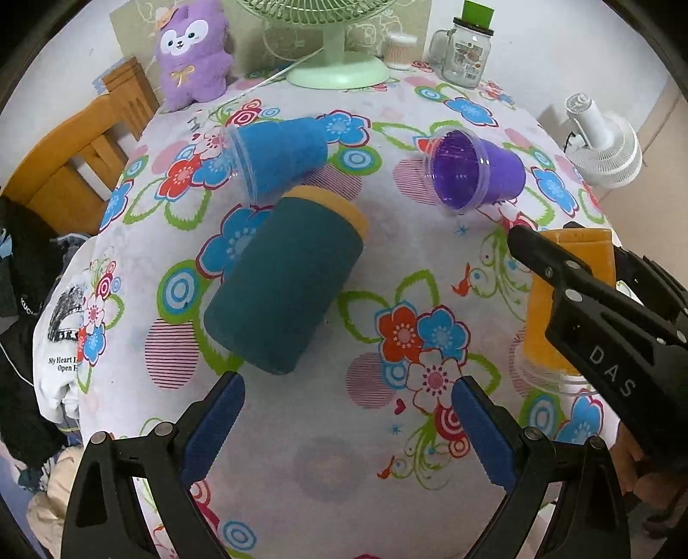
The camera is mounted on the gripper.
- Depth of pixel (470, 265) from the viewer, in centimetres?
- 20.7 centimetres.
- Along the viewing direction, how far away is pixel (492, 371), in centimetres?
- 17.6 centimetres.
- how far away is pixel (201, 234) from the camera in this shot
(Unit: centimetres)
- 21.6 centimetres.
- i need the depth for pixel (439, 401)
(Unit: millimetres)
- 169 millimetres.
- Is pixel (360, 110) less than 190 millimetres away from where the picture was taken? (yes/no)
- No.
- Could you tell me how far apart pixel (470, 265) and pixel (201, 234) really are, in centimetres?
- 24.4 centimetres.
